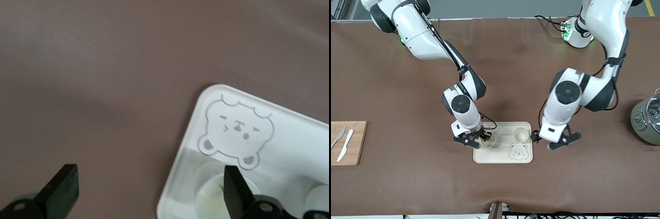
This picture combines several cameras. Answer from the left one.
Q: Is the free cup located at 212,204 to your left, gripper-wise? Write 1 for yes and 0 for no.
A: 0
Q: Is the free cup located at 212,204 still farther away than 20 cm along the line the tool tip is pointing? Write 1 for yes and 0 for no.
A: 0
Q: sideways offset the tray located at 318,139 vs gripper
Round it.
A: It's 23 cm right.
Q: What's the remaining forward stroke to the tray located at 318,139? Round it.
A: 19 cm.
